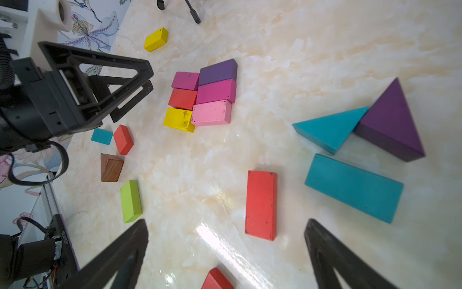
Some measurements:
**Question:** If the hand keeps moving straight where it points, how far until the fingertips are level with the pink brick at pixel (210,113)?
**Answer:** around 0.157 metres

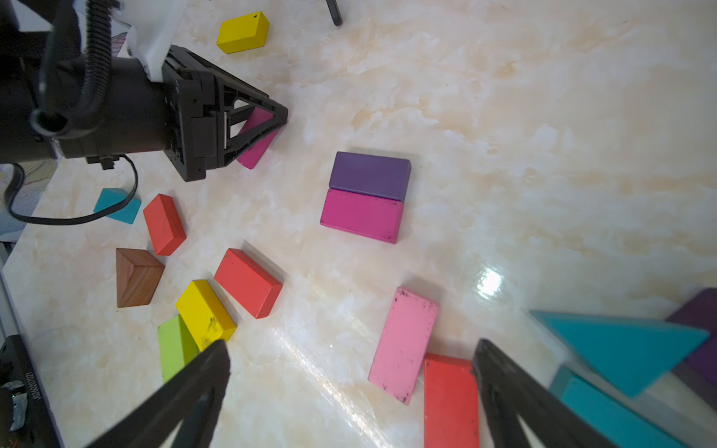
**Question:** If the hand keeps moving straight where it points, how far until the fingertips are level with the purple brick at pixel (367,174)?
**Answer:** around 0.122 metres

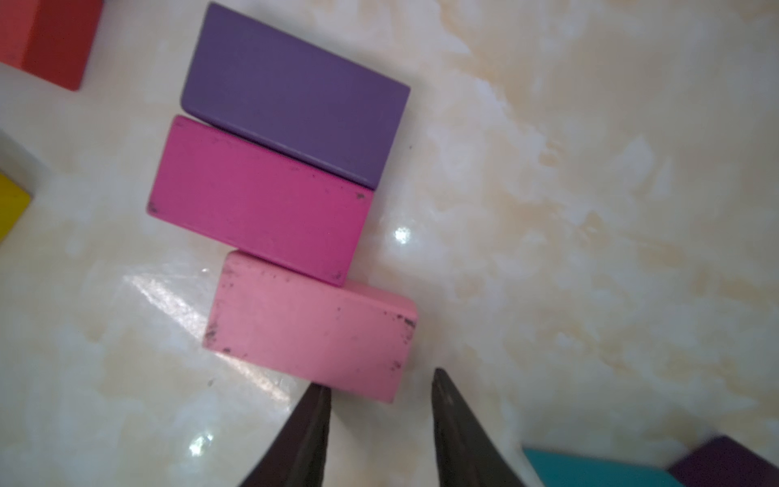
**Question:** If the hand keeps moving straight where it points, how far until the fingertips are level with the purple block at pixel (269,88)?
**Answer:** around 0.024 metres

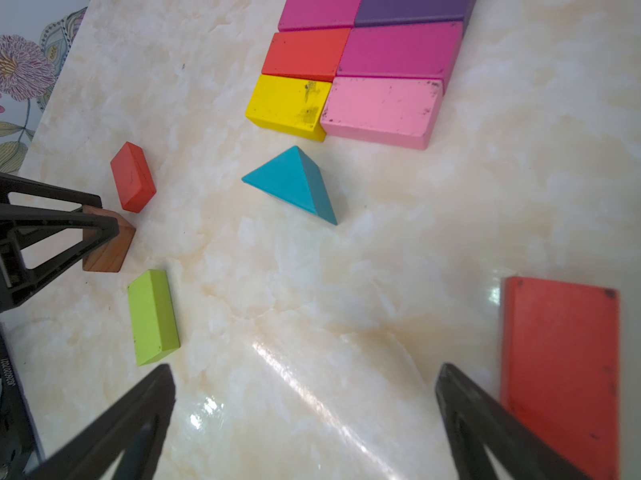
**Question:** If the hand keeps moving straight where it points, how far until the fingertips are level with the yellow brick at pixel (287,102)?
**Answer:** around 0.128 metres

